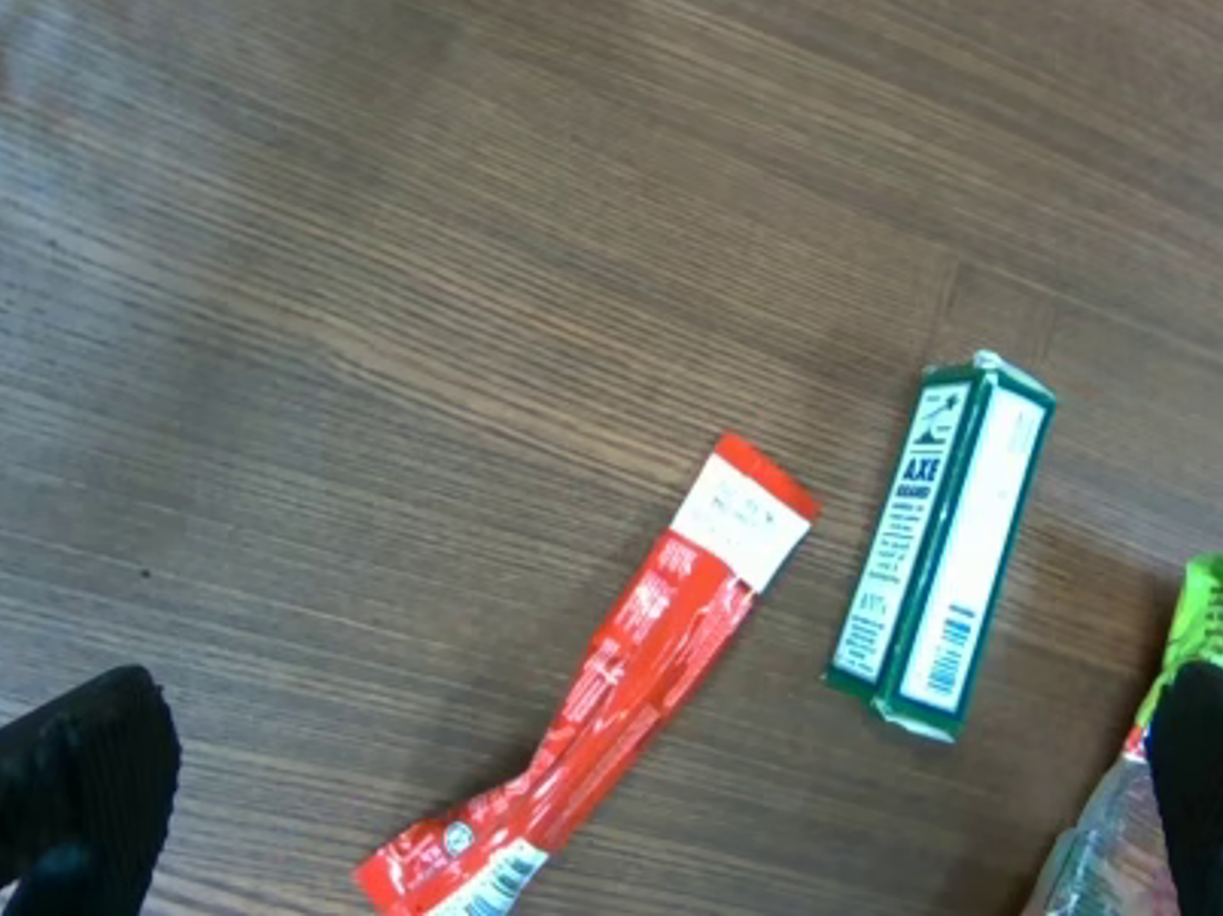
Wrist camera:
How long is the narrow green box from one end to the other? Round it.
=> 10 centimeters.
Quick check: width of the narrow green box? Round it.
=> 3 centimeters.
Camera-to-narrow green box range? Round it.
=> 26 centimeters.
